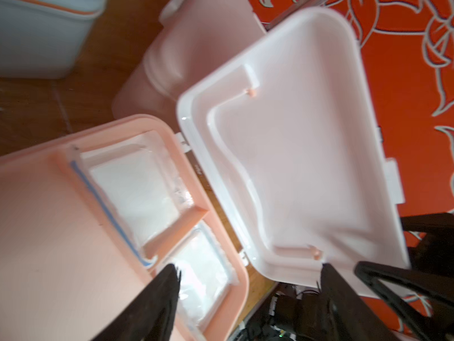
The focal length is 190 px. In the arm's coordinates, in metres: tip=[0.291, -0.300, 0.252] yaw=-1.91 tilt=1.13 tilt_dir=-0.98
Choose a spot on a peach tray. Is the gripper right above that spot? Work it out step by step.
Peach tray: pixel (34, 221)
Where the gripper would land: (149, 259)
Offset right in the picture ≈ -0.071 m
Offset up in the picture ≈ 0.025 m
Picture right, in the arm's axes = (cos(yaw), sin(yaw)) = (cos(-1.91), sin(-1.91)) = (-0.333, -0.943)
Picture up, in the arm's axes = (-sin(yaw), cos(yaw)) = (0.943, -0.333)
Move = offset right · picture right + offset up · picture up = -0.071 · (-0.333, -0.943) + 0.025 · (0.943, -0.333) = (0.047, 0.059) m
New position = tip + move = (0.291, -0.300) + (0.047, 0.059) = (0.338, -0.241) m
Length of the move = √(0.047² + 0.059²) = 0.075 m
Lined up (within 0.02 m)? 0.075 ≥ 0.02, so no
